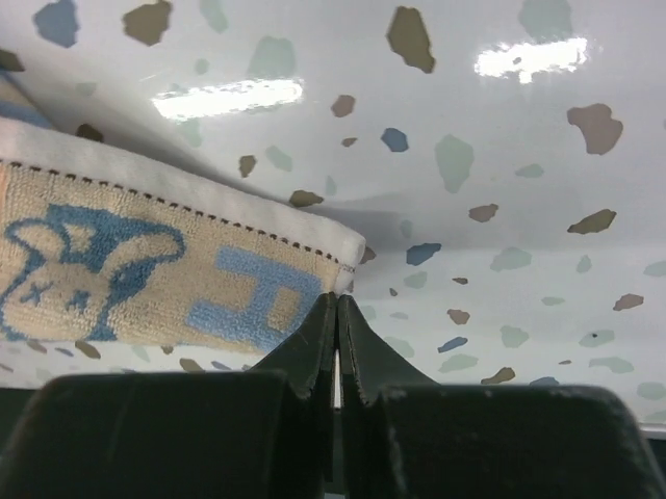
far object the spot at column 128, row 40 vs the spot at column 233, row 285: spot at column 233, row 285
distance from the spot at column 15, row 195 to the spot at column 128, row 40 (meters): 0.066
the spot at column 256, row 121 z-depth (meters): 0.142
sensor-to-spot at column 15, row 195 distance (meters): 0.139
range the spot at column 369, row 74 to the spot at column 256, row 121 (meters): 0.043
d(the spot at column 233, row 285, the spot at column 505, row 161) (meters): 0.109
estimated depth of the spot at column 369, row 74 (meters): 0.126
depth at the spot at column 505, row 161 (meters): 0.137
